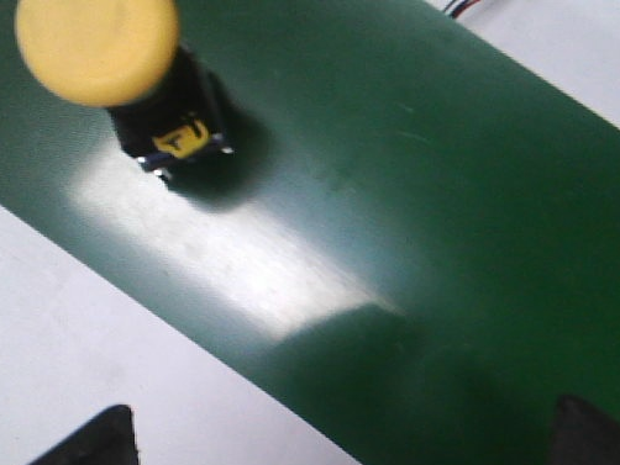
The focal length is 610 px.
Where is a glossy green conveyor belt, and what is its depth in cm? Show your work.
Position in the image: (429, 249)
Edge pixels: (251, 379), (491, 48)
Size in the image = √((491 − 251)² + (379 − 48)²) = 409 px
True size ≈ 14.5 cm
Distance from the camera = focal length × true size / size in the image = 610 × 14.5 / 409 = 21.6 cm
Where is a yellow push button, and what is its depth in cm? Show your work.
Position in the image: (100, 52)
Edge pixels: (21, 53), (174, 53)
Size in the image = 174 − 21 = 153 px
True size ≈ 3.2 cm
Distance from the camera = focal length × true size / size in the image = 610 × 3.2 / 153 = 12.8 cm
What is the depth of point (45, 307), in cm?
28.3
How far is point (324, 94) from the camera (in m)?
0.219
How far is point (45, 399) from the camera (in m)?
0.280
